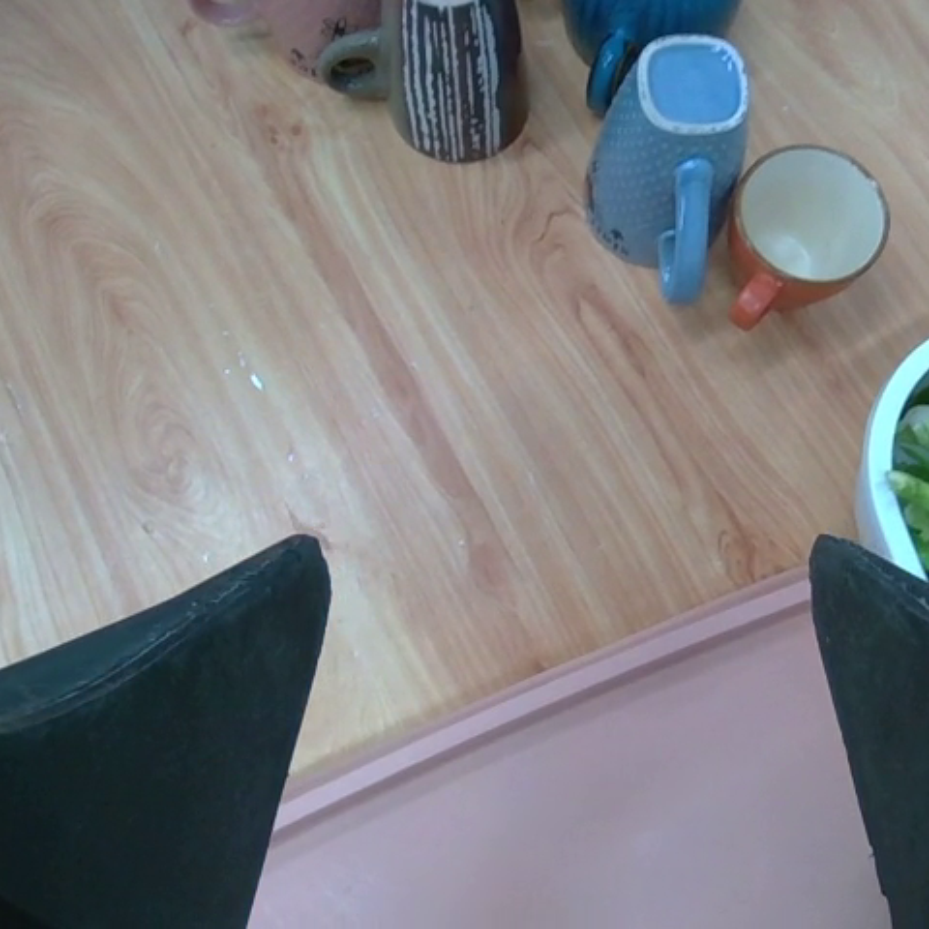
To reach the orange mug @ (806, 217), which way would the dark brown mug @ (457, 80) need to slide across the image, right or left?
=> Right
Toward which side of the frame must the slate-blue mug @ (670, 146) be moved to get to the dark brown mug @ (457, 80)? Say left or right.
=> Left
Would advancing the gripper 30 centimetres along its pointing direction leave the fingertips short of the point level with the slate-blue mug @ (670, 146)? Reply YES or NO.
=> NO
